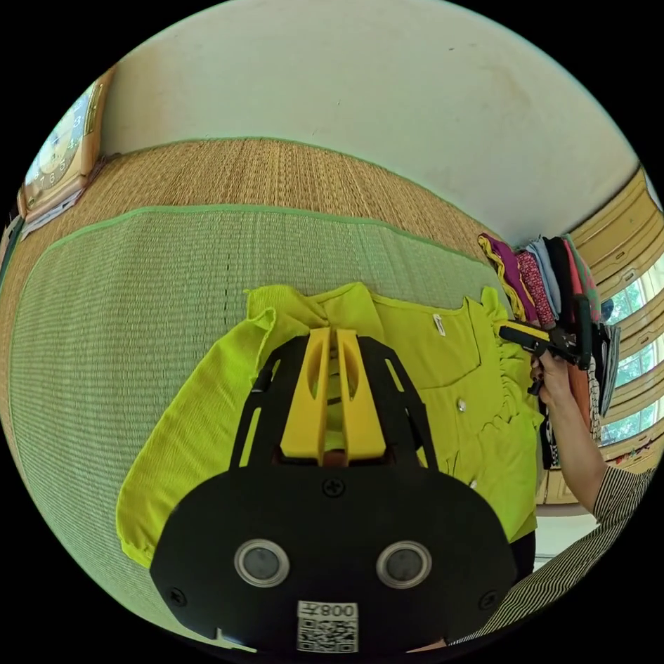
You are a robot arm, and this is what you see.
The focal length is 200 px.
Where along the depth axis is the spot at x=183, y=188, counting from the camera?
A: 0.117 metres B: 0.898 metres C: 0.455 metres D: 0.230 metres
D
Where along the depth axis is the spot at x=509, y=301, counting from the camera?
A: 0.527 metres B: 0.099 metres C: 0.173 metres D: 0.302 metres
A
Where along the depth axis is the spot at x=371, y=421, counting from the camera?
A: 0.070 metres B: 0.019 metres C: 0.037 metres
A
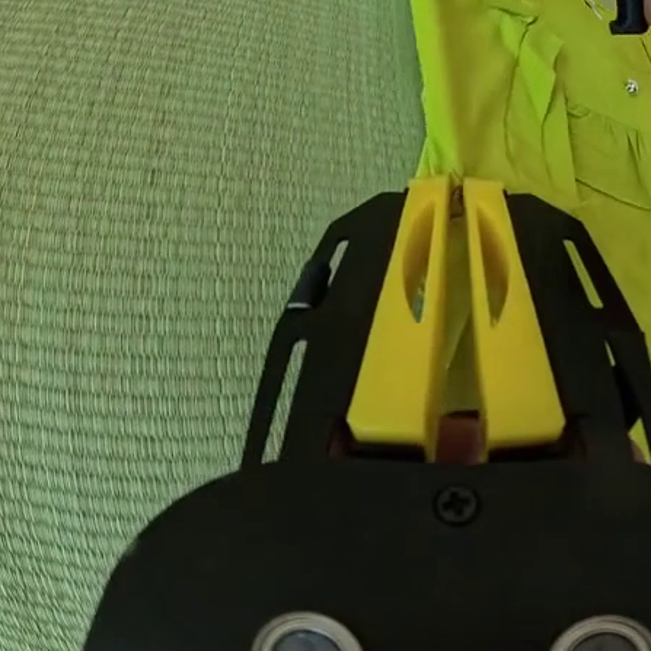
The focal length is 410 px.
Where along the depth axis is the spot at x=185, y=249, counting from the camera?
A: 0.092 metres B: 0.434 metres C: 0.200 metres D: 0.943 metres
C
Where along the depth axis is the spot at x=593, y=146, counting from the camera?
A: 0.603 metres B: 0.275 metres
B
Where along the depth axis is the spot at x=134, y=267, counting from the camera?
A: 0.054 metres B: 0.102 metres C: 0.194 metres
C
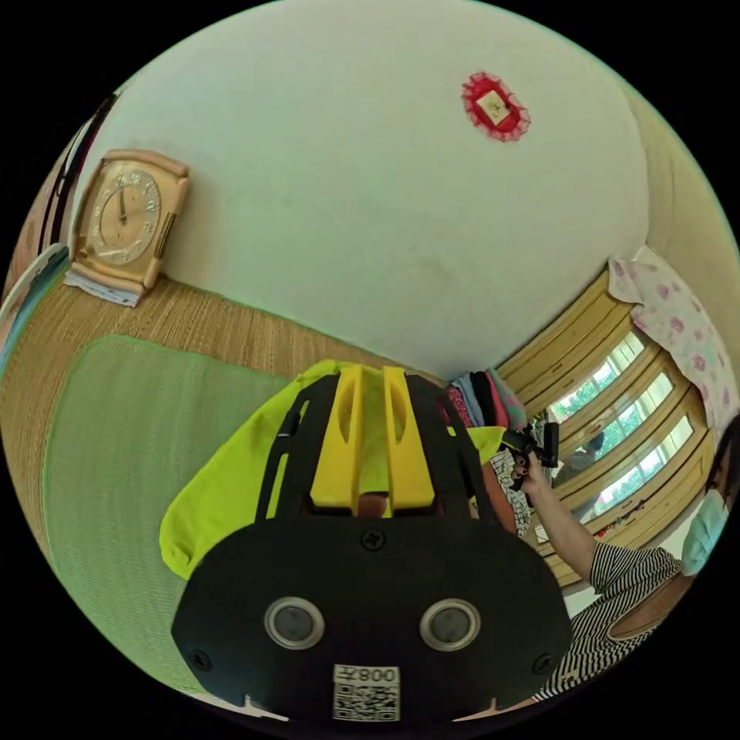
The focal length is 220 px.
Where along the depth axis is the spot at x=388, y=202, counting from the camera?
A: 0.679 metres B: 1.118 metres C: 1.839 metres
A
Where along the depth axis is the spot at x=506, y=303, counting from the camera?
A: 1.254 metres B: 1.942 metres C: 0.810 metres D: 3.006 metres
A
Where along the depth axis is the spot at x=211, y=378, counting from the camera?
A: 0.388 metres B: 0.579 metres C: 0.865 metres D: 0.260 metres
B
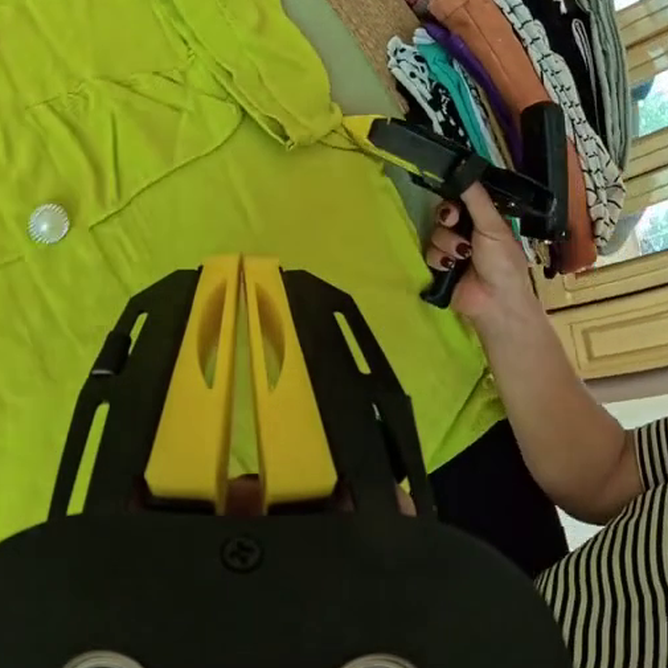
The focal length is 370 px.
Where along the depth axis is the spot at x=467, y=134, counting from the camera?
A: 0.292 metres B: 0.551 metres
B
Where along the depth axis is the spot at x=4, y=150, counting from the camera?
A: 0.229 metres B: 0.366 metres C: 0.143 metres
C
Where along the depth axis is the spot at x=491, y=106, counting from the camera?
A: 0.492 metres B: 1.020 metres C: 0.238 metres
A
